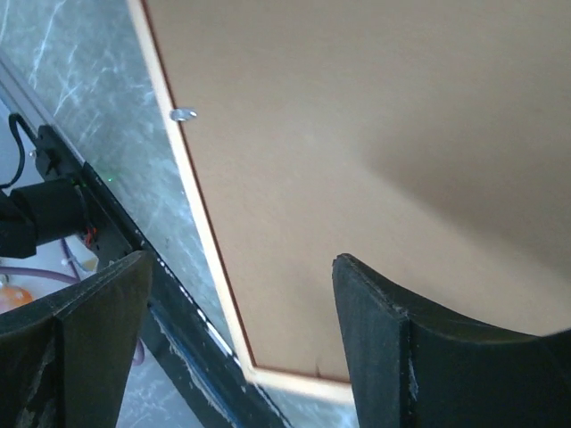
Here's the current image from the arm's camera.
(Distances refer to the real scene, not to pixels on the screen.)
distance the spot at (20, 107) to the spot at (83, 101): 6.3 inches
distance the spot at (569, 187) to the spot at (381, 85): 3.5 inches
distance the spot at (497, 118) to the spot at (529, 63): 0.9 inches
